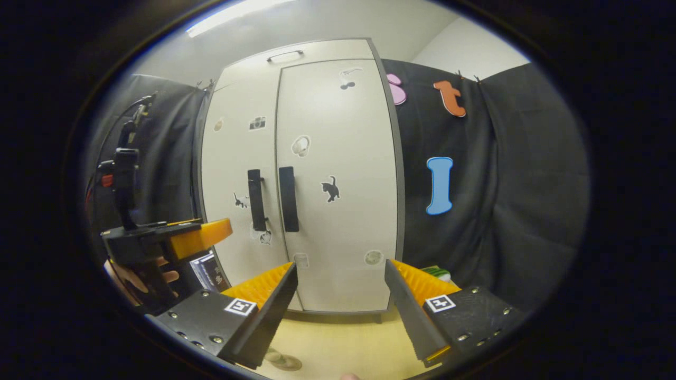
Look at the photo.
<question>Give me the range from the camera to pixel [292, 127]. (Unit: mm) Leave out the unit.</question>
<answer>324</answer>
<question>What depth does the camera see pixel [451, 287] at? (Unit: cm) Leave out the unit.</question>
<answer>7.8</answer>
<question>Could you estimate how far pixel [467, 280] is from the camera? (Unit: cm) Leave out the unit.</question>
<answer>75.6</answer>
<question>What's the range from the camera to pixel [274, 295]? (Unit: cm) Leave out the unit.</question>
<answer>8.5</answer>
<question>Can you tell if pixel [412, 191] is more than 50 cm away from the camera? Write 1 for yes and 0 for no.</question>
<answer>1</answer>
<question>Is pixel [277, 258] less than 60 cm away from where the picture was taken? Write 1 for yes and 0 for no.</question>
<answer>1</answer>
